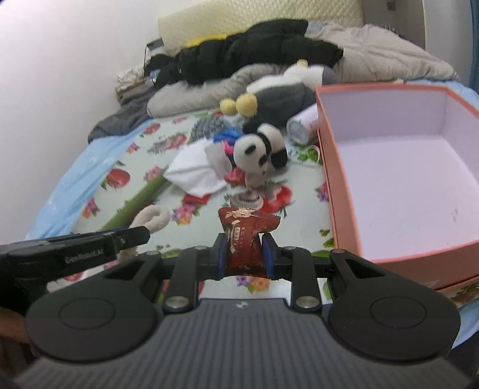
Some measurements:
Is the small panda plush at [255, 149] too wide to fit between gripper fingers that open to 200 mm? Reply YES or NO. NO
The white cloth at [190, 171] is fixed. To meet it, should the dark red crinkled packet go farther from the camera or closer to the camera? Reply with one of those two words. farther
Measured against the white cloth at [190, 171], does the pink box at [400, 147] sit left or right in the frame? right
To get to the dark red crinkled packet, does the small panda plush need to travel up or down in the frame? down
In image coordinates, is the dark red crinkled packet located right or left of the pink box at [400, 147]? left
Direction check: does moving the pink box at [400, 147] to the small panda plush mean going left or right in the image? left
